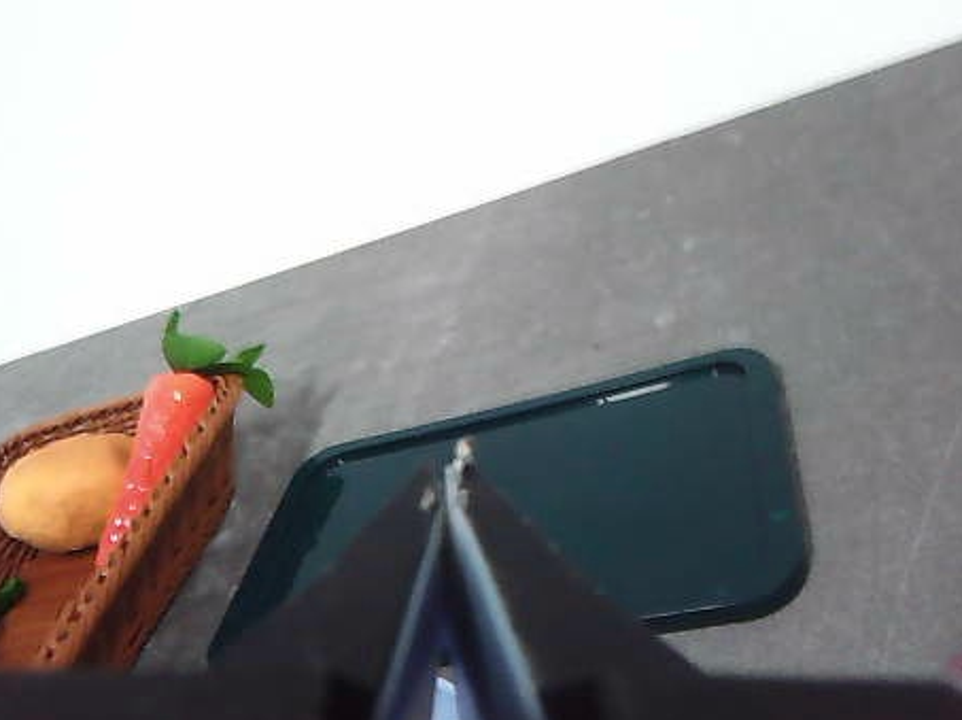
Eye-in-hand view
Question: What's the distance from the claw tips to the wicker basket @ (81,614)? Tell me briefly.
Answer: 34.3 centimetres.

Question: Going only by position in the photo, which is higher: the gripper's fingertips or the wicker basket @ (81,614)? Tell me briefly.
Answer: The gripper's fingertips are higher in the photo.

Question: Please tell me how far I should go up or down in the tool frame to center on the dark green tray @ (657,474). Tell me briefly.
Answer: You'd move 15.0 centimetres down.

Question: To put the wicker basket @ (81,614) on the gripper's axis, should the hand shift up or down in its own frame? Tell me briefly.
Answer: Move down.

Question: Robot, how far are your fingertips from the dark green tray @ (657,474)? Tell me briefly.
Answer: About 31.3 centimetres straight-line.

